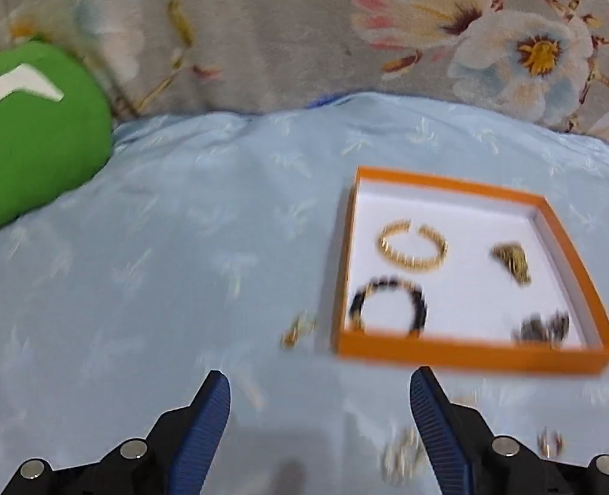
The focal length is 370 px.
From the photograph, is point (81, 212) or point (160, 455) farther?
point (81, 212)

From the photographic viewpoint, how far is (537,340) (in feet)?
0.730

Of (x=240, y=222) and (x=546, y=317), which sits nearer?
(x=546, y=317)

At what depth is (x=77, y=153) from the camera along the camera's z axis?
15.94 inches

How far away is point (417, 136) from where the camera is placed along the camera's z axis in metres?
0.427

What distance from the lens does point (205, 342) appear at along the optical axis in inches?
9.28

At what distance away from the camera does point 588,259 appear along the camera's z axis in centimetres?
30.6

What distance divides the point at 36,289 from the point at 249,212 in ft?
0.702

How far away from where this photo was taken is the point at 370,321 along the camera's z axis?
0.830 ft

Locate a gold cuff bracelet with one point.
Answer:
(414, 245)

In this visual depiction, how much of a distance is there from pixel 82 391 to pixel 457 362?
9.53 inches

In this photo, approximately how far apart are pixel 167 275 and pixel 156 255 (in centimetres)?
3.0

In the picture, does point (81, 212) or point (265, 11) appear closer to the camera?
point (81, 212)

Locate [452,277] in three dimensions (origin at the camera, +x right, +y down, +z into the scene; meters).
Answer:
(0.121, 0.023, 0.287)

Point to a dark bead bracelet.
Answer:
[388,304]

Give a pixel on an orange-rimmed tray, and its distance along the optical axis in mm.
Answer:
(469, 353), 206 mm

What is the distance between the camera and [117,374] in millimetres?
210

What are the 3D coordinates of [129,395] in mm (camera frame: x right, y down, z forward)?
(-109, 89, 200)

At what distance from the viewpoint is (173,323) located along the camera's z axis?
247 millimetres

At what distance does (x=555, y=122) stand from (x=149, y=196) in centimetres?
58.3
